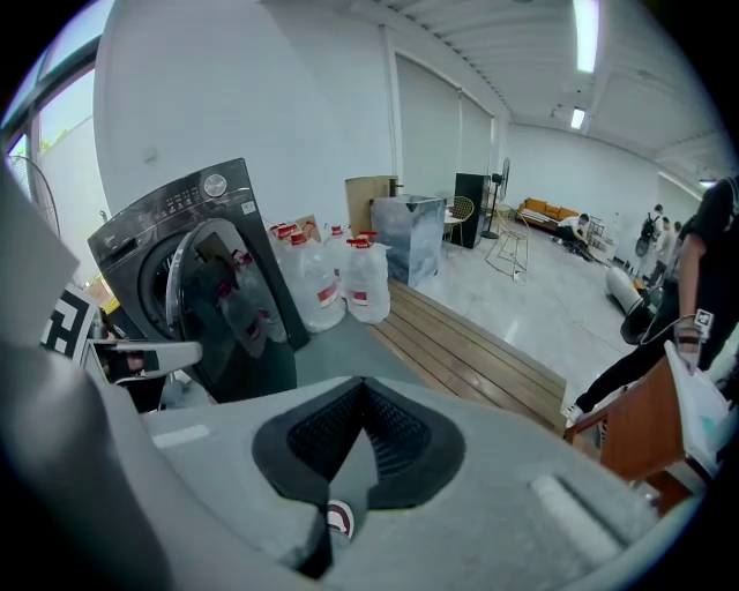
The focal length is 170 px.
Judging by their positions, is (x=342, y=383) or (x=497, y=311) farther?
(x=497, y=311)

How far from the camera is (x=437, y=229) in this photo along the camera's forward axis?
4.928 ft

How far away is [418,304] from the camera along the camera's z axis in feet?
4.249

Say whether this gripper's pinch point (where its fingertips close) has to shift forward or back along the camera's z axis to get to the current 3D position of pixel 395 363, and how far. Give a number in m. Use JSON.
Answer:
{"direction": "forward", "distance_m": 0.651}

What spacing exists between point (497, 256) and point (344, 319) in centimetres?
241.4

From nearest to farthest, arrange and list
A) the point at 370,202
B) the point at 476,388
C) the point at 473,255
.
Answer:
the point at 476,388
the point at 370,202
the point at 473,255

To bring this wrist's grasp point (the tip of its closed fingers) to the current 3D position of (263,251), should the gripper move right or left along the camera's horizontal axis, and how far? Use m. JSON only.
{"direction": "left", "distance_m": 0.349}

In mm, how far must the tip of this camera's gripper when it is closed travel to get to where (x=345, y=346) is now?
776

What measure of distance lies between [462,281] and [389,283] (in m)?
0.838

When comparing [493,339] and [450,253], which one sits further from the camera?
[450,253]

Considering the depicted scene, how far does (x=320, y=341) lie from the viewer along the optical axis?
87.4 cm

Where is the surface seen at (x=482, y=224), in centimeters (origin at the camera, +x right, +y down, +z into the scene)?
(178.1, -105.6, 232.0)

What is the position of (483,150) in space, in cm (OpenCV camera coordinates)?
(250.0, -306.4, 271.5)

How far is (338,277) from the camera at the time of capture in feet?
3.379

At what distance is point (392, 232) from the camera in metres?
1.464

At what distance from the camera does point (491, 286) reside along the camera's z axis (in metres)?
1.619

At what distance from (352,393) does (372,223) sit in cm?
169.2

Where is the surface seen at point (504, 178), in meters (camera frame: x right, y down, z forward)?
(2.201, -1.840, 2.074)

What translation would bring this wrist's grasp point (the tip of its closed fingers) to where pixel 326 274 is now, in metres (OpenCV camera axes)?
(-0.184, -0.138, 0.686)

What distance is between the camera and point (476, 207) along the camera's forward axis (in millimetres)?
2010

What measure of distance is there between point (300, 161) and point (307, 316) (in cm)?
110.6

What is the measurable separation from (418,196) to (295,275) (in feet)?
4.822

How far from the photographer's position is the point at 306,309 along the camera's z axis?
2.727 ft

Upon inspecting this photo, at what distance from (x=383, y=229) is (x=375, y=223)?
122 millimetres

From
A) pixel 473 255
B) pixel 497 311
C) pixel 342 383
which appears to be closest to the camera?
pixel 342 383

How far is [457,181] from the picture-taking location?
6.668 feet

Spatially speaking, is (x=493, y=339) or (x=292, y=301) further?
(x=493, y=339)
